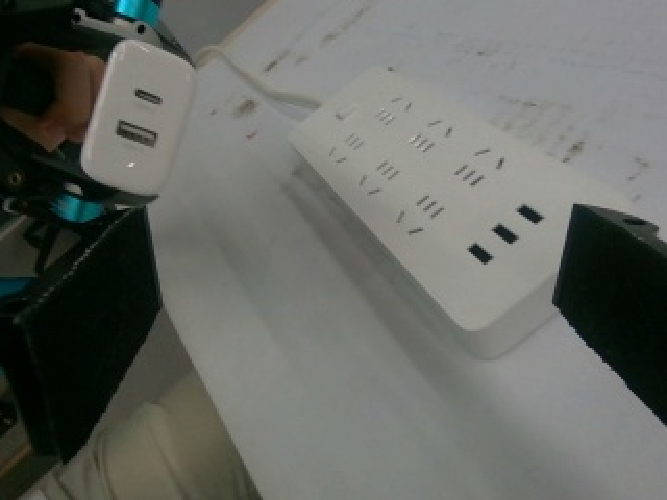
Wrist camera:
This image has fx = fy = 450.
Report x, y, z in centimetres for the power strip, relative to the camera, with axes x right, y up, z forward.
(6.9, 2.6, 22.5)
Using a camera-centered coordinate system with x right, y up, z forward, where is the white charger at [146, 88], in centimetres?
(-5.6, 5.2, 14.6)
